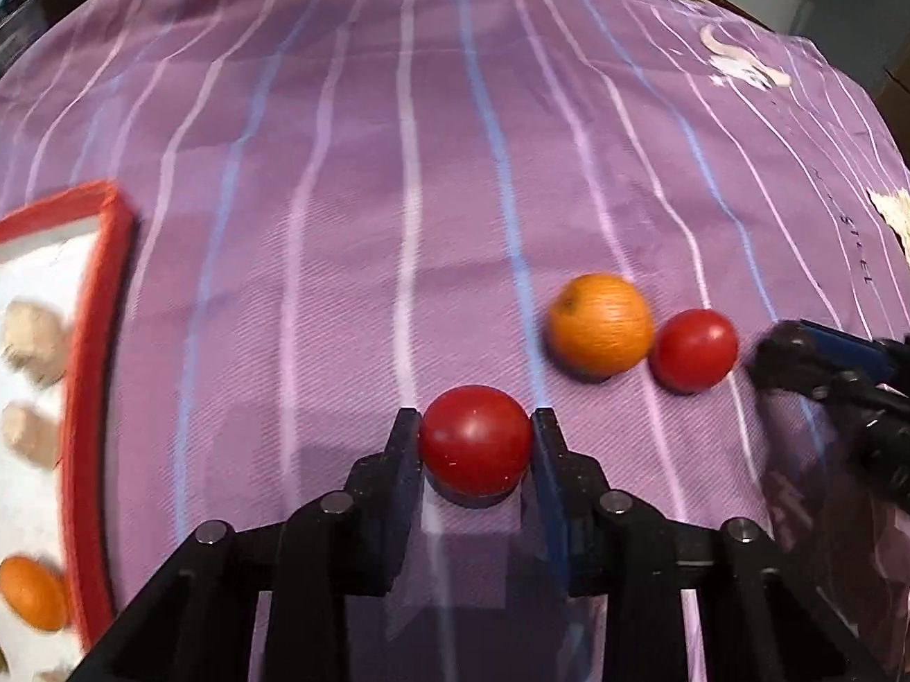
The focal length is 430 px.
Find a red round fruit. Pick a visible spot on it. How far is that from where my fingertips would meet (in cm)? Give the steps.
Where the fingertips would meet: at (475, 420), depth ≈ 13.1 cm
Red round fruit: at (476, 432), depth ≈ 10.6 cm
Forward = object depth − fingertip depth = 10.6 − 13.1 = -2.5 cm
Right of the fingertips ≈ 0.0 cm
Down from the fingertips ≈ -0.3 cm
Total distance = √(forward² + right² + down²) = √((-2.5)² + 0.0² + (-0.3)²) = 2.5 cm
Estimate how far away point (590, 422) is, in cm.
14.1
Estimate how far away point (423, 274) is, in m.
0.160
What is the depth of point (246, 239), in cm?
15.7
